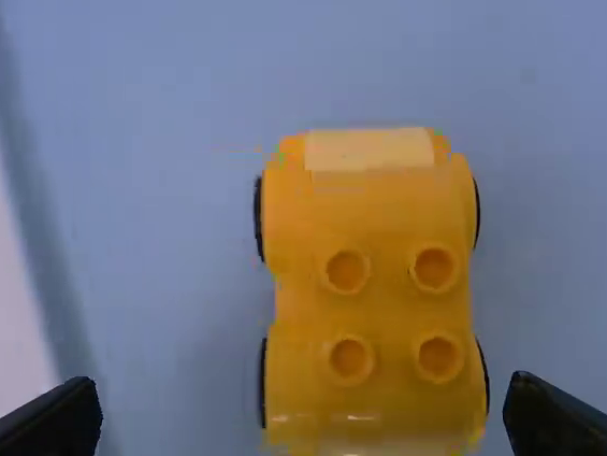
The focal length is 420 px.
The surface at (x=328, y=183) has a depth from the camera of 0.10 m.
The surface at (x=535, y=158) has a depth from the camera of 0.14 m.
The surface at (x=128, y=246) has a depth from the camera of 0.14 m.
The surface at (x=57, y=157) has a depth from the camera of 0.15 m.
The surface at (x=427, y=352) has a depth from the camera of 0.09 m.
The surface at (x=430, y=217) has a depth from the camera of 0.09 m.
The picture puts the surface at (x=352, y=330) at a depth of 0.09 m.
